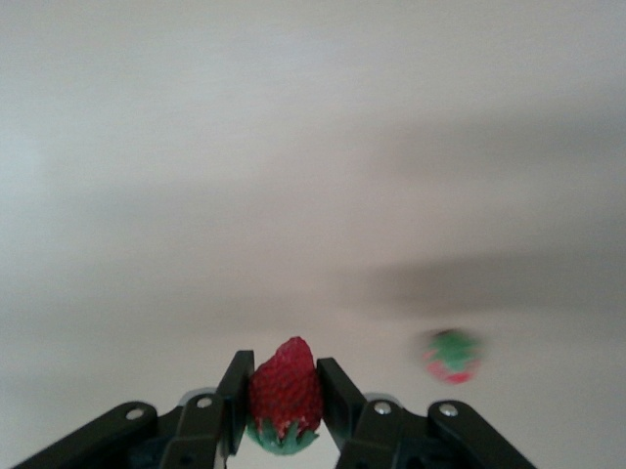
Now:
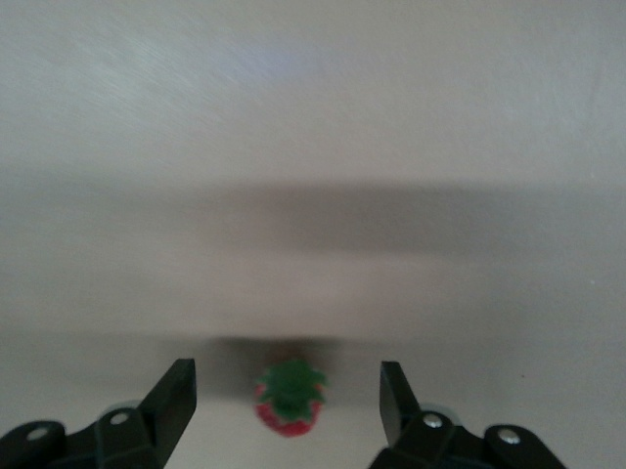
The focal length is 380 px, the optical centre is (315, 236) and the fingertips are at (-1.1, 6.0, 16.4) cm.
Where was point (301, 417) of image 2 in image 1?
[463, 369]
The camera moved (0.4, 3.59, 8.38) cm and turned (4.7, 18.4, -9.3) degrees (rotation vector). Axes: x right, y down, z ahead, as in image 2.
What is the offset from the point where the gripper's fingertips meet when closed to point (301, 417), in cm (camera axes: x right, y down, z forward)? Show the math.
Match in image 1: (463, 369)
Lens distortion: small, but the shift is too small to rely on once the turn is undone
Depth by eye ≈ 16.1 cm
Right of the camera = (x − centre x) × depth ÷ focal length = (301 − 315) × 16.1 ÷ 380 = -0.6 cm
Down from the camera = (y − centre y) × depth ÷ focal length = (417 − 236) × 16.1 ÷ 380 = 7.7 cm
From the fingertips = (right, down, depth) − fingertips = (-0.6, 7.7, 16.1) − (-1.1, 6.0, 16.4) = (0.5, 1.7, -0.3) cm
Between the fingers? maybe
